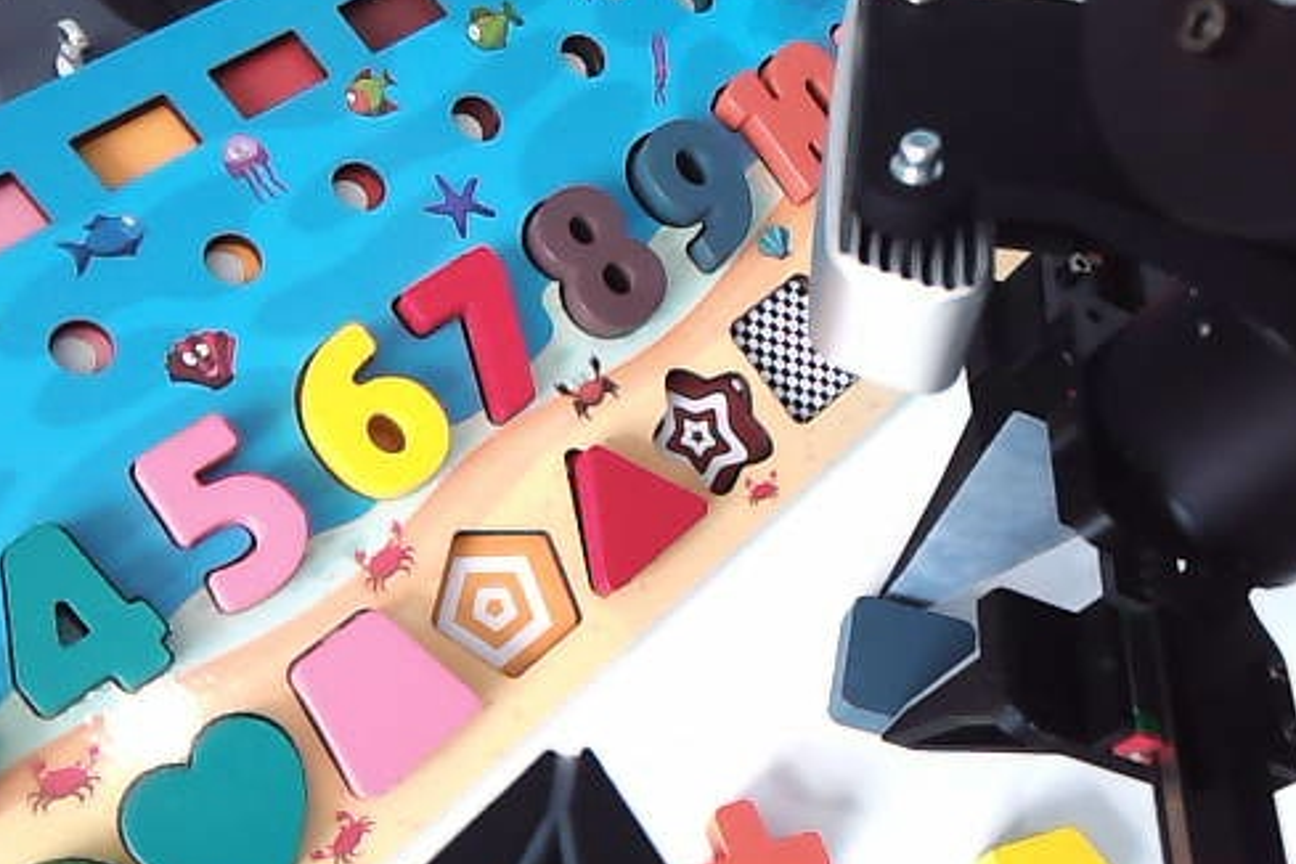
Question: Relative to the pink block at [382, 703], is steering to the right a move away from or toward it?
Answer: Away from

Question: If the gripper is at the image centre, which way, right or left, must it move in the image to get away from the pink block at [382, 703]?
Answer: Right

